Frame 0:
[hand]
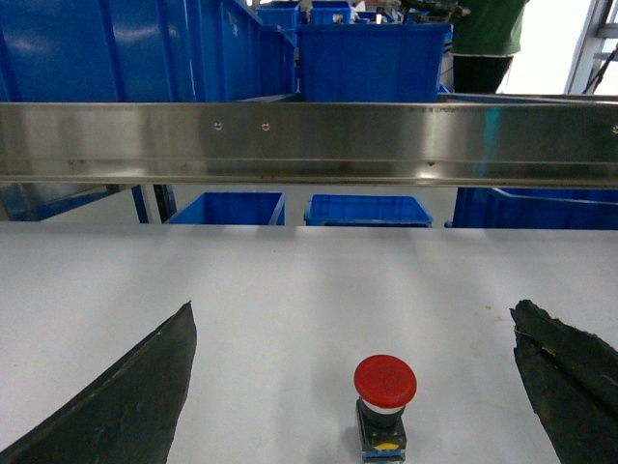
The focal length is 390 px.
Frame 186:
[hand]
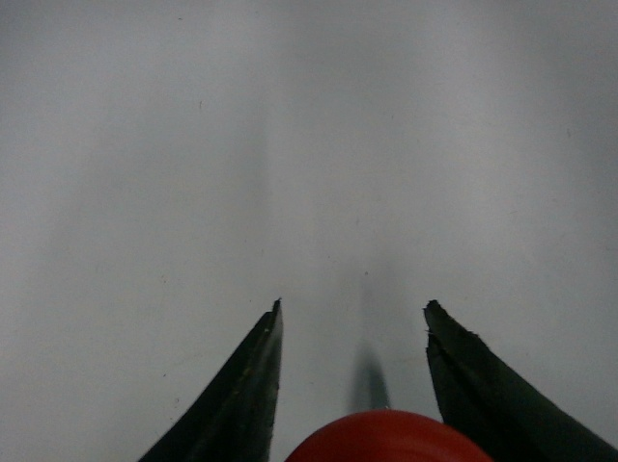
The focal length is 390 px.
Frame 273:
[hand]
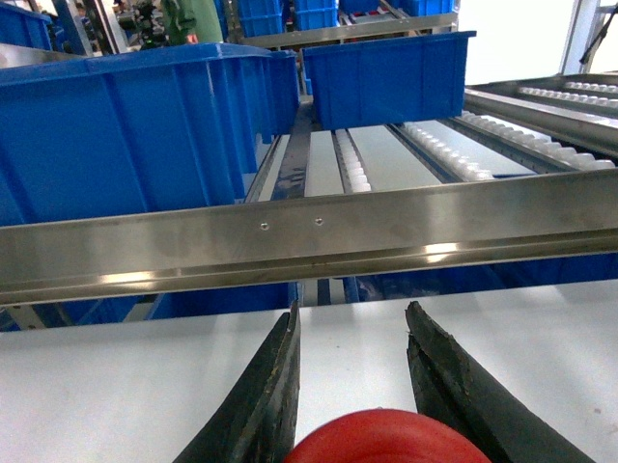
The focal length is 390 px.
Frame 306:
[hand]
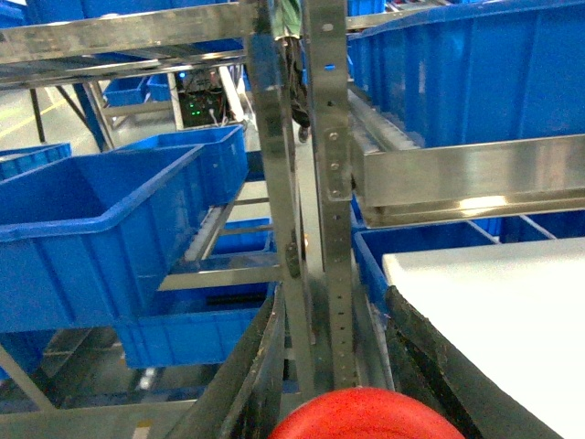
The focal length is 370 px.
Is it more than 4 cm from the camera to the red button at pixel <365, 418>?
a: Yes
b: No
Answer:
a: Yes
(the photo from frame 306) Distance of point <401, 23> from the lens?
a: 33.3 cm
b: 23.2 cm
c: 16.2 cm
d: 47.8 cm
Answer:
d: 47.8 cm
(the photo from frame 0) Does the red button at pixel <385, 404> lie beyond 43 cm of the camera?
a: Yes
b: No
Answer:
b: No
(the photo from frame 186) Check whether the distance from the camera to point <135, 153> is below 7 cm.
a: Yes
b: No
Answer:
b: No
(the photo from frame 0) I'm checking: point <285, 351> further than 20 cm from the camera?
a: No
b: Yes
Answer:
b: Yes
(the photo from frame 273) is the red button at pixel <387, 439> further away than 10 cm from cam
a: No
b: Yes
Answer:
a: No
